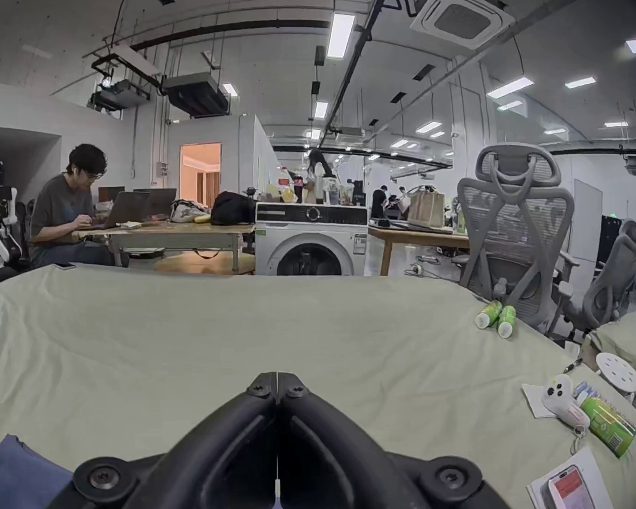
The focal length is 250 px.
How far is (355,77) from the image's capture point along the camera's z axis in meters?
6.32

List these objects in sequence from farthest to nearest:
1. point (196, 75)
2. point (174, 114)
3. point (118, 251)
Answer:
point (174, 114), point (196, 75), point (118, 251)

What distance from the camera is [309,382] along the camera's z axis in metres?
0.36

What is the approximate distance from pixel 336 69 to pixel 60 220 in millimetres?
7568

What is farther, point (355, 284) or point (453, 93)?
point (453, 93)

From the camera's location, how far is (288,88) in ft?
21.16

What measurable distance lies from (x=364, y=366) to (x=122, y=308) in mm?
612

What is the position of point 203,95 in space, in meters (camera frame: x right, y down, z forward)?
(-2.271, -3.428, 4.261)

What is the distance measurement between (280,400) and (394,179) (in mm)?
8227

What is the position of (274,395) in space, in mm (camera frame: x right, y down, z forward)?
(-15, 54, 86)

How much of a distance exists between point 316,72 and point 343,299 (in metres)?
7.64

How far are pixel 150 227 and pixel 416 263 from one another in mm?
3838

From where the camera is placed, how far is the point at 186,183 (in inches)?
223.08

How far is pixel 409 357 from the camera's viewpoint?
1.477 ft

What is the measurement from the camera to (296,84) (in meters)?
6.38

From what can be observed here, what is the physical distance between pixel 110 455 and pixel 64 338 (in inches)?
13.84

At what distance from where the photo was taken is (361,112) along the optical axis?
7548 millimetres

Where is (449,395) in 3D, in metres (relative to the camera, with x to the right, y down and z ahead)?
(0.225, 0.222, 0.337)

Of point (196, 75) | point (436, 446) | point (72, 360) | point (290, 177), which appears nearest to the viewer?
point (436, 446)

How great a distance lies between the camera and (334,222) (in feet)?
4.19

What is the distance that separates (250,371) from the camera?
0.38 m

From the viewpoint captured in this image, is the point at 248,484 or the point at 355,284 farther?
the point at 355,284

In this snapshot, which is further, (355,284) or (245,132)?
(245,132)
